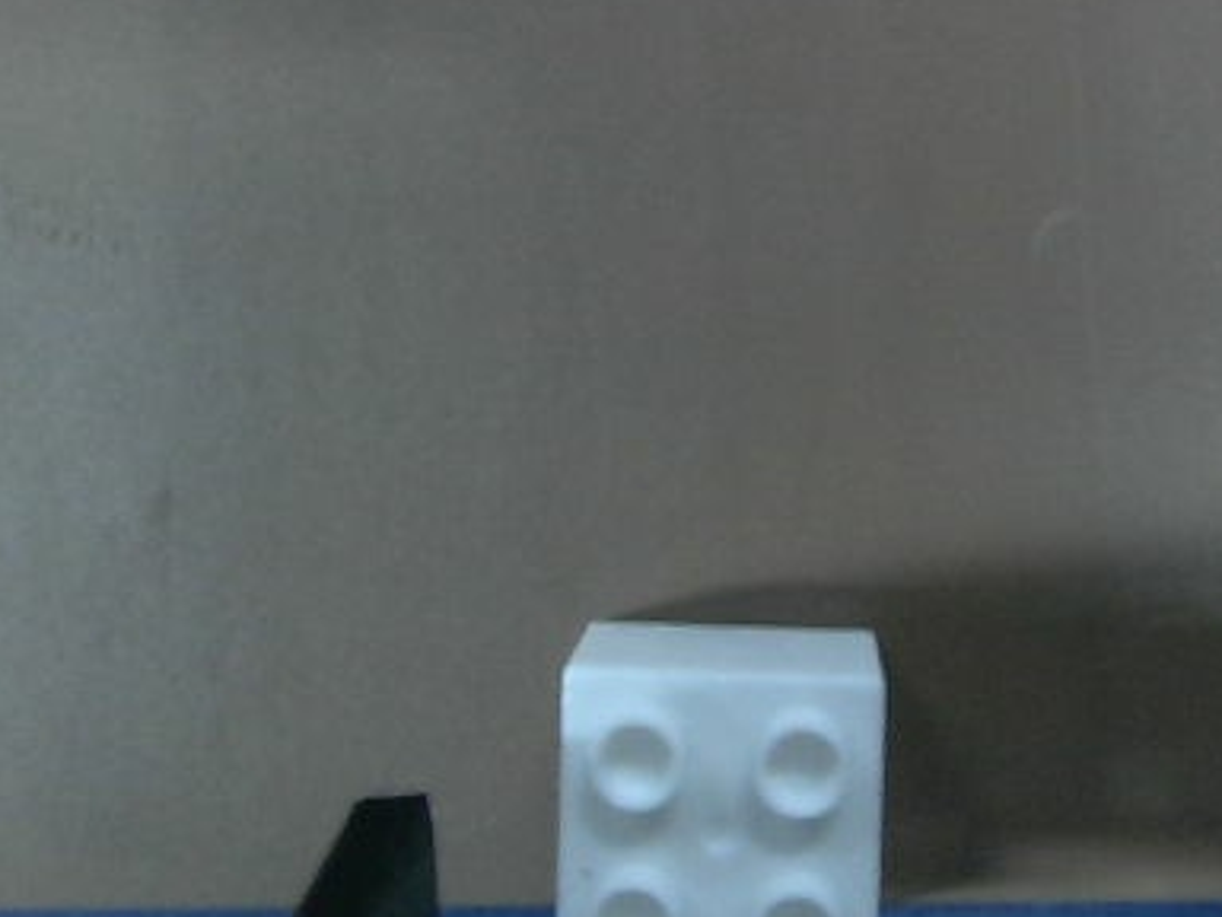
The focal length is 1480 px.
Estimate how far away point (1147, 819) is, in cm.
16.4
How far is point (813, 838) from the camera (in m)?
0.15
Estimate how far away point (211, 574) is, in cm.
16.7
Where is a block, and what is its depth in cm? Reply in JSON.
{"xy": [720, 746], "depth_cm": 14.7}
